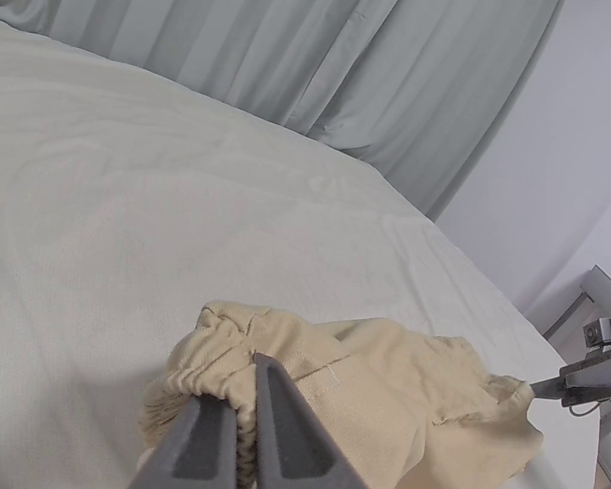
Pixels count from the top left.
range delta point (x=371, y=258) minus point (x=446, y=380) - 27.4 centimeters
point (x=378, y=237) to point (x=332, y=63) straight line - 82.5 centimeters
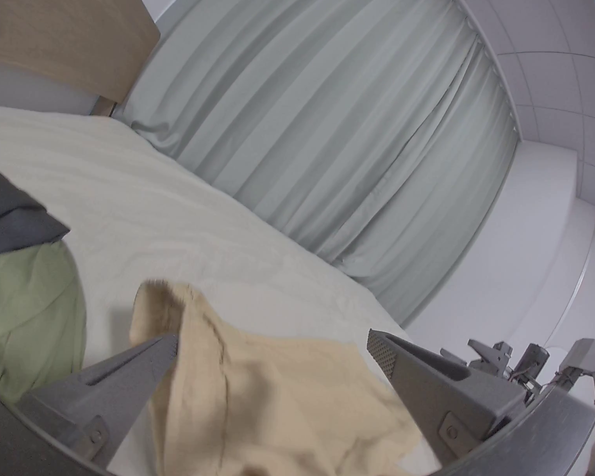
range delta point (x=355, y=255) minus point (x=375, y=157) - 23.3 centimeters
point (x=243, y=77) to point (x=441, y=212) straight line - 165.0 centimeters
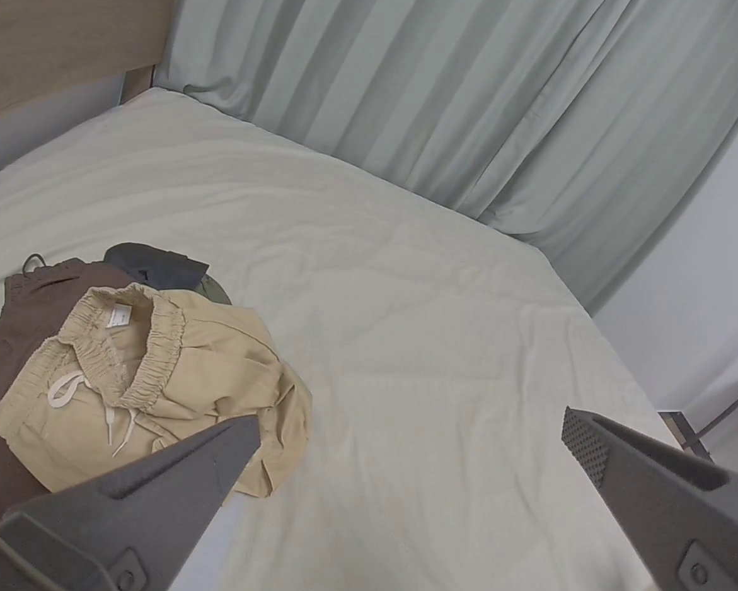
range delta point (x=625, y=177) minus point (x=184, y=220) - 76.8 centimeters
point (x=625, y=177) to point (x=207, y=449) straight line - 199.6 centimeters
